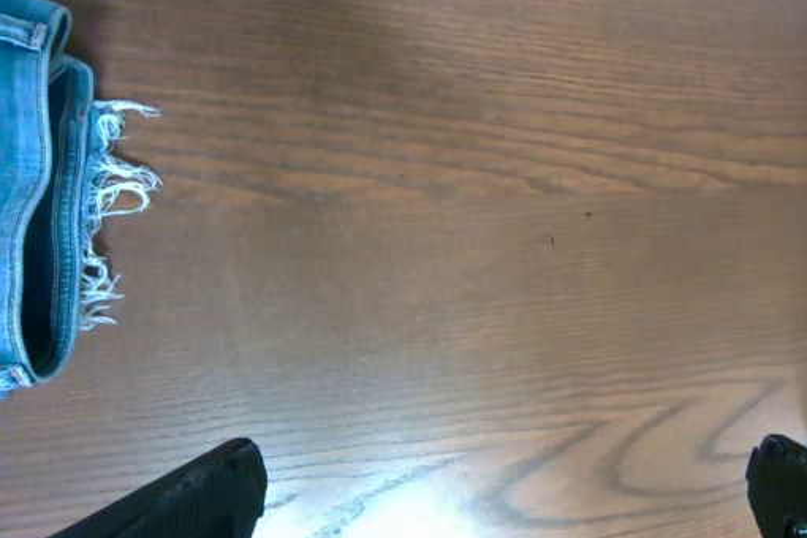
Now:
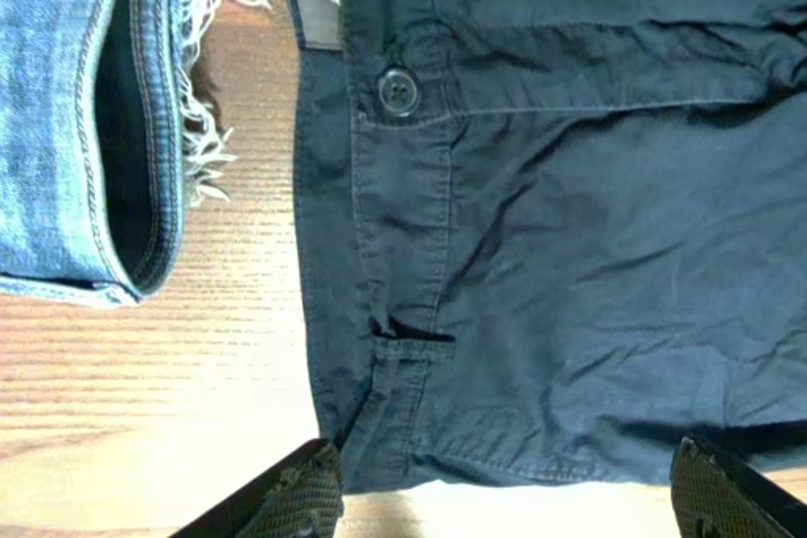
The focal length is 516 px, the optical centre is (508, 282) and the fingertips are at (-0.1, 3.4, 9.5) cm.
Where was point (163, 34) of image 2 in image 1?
[75, 211]
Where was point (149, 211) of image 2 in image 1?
[49, 330]
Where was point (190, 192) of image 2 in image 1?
[83, 316]
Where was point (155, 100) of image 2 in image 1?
[63, 252]
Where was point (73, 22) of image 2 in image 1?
[16, 199]
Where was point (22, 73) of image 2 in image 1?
out of view
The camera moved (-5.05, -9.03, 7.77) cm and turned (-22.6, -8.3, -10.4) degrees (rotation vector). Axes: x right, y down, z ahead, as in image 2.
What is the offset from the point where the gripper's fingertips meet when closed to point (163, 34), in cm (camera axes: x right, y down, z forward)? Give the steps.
In image 1: (75, 211)
Lens distortion: small
Without the rotation = (75, 211) rotated by (22.6, 8.3, 10.4) degrees = (169, -79)
Shift in y = -79 - 34 = -113 px
Pixels from centre = -79 - 282 = -361 px
Depth = (focal length × move down - pixels from centre × move ahead) / shift = (516 × (-9.03) - (-361) × 7.77) / (-113) = (-4659.48 - (-2804.97)) / (-113) = -1854.51 / (-113) = 16.4 cm
Right of the camera ≈ -11.1 cm
Down from the camera ≈ -8.1 cm
Offset = (right, down, depth) - fingertips = (-11.1, -8.1, 16.4) - (-0.1, 3.4, 9.5) = (-11.0, -11.5, 6.9) cm
Between the fingers? no
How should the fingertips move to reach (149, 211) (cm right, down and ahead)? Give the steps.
In image 1: (49, 330)
Lens distortion: small
Without the rotation = (49, 330) rotated by (22.6, 8.3, 10.4) degrees = (159, 52)
Shift in y = 52 - 211 = -159 px
Pixels from centre = 52 - 282 = -230 px
Depth = (focal length × move down - pixels from centre × move ahead) / shift = (516 × (-9.03) - (-230) × 7.77) / (-159) = (-4659.48 - (-1787.1)) / (-159) = -2872.38 / (-159) = 18.1 cm
Right of the camera ≈ -12.8 cm
Down from the camera ≈ -2.5 cm
Offset = (right, down, depth) - fingertips = (-12.8, -2.5, 18.1) - (-0.1, 3.4, 9.5) = (-12.7, -5.9, 8.6) cm
Between the fingers? no
